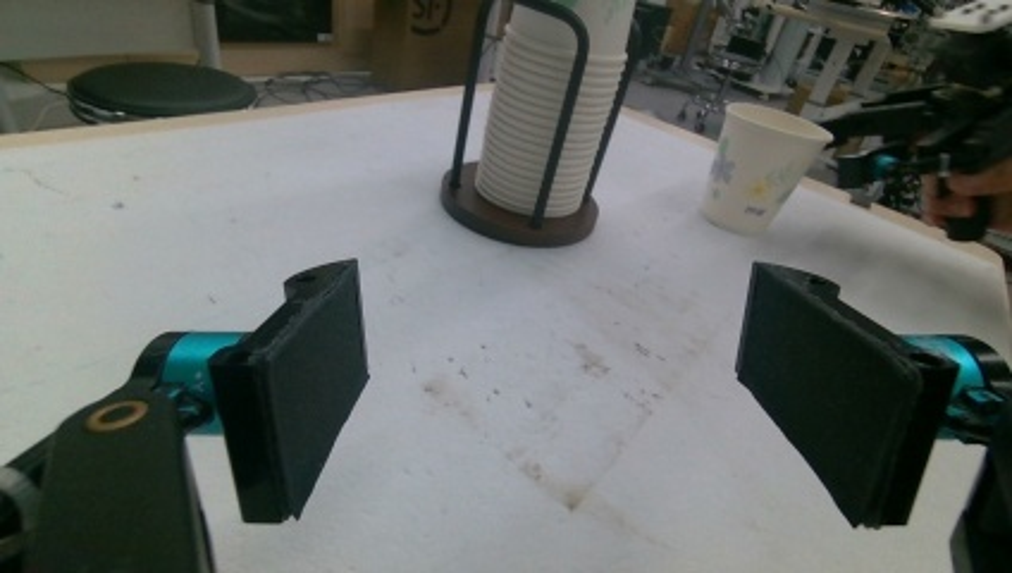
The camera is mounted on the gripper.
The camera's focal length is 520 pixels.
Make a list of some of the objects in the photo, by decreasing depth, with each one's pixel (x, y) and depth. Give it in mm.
black round stool: [741, 56]; 3688 mm
brown cardboard box: [418, 44]; 2544 mm
black round stool: [146, 89]; 978 mm
white floral paper cup: [762, 153]; 357 mm
black metal cup holder: [461, 199]; 331 mm
stack of paper cups: [535, 63]; 279 mm

